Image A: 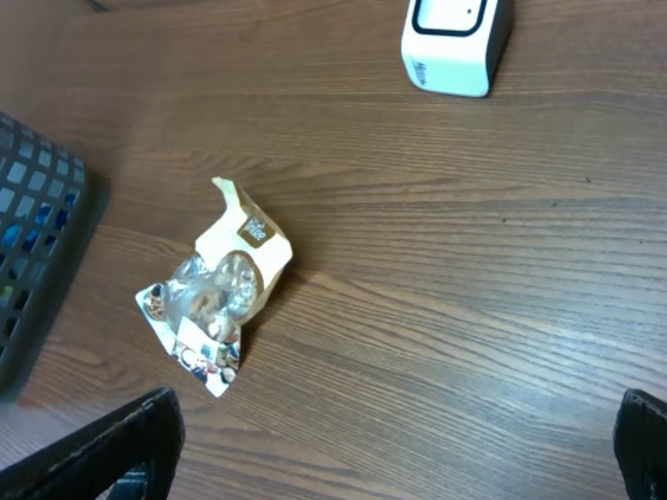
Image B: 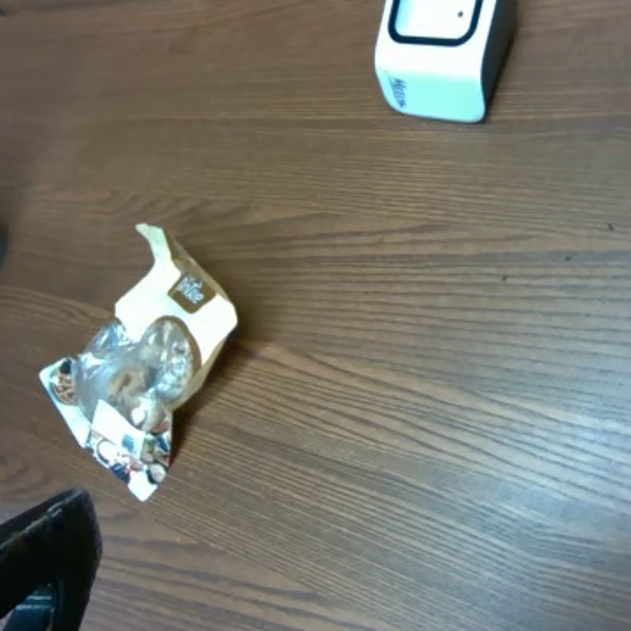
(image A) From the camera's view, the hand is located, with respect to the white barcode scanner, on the left.
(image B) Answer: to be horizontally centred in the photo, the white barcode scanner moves left.
